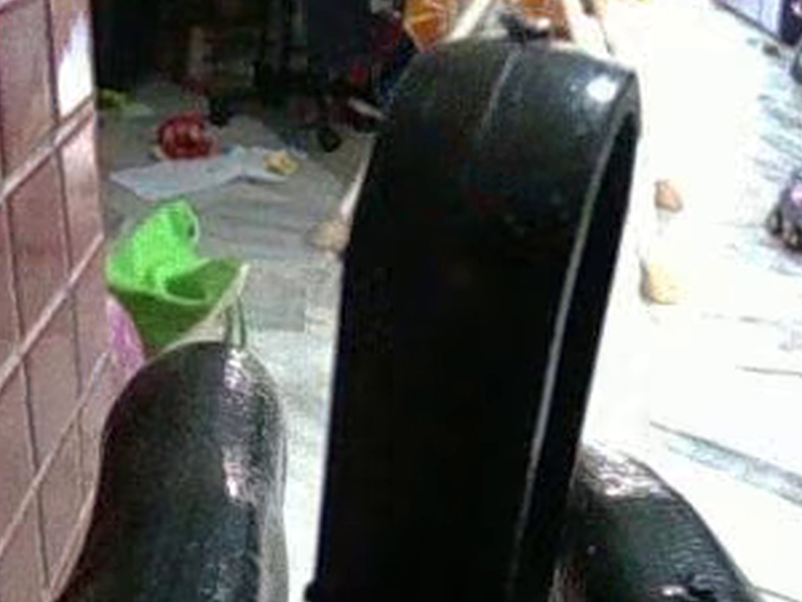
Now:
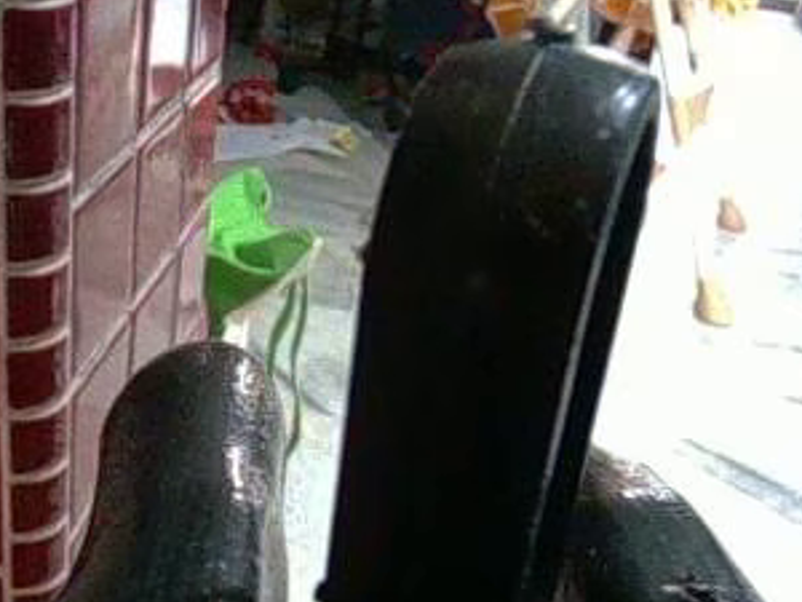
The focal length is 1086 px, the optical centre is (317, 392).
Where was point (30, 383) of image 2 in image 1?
out of view
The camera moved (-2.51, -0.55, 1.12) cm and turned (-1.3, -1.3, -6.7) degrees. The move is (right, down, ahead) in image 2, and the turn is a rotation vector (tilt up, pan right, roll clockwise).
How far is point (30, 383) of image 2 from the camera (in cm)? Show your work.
Same point in image 1: out of view, so can't triangulate
Depth ≈ 26.2 cm
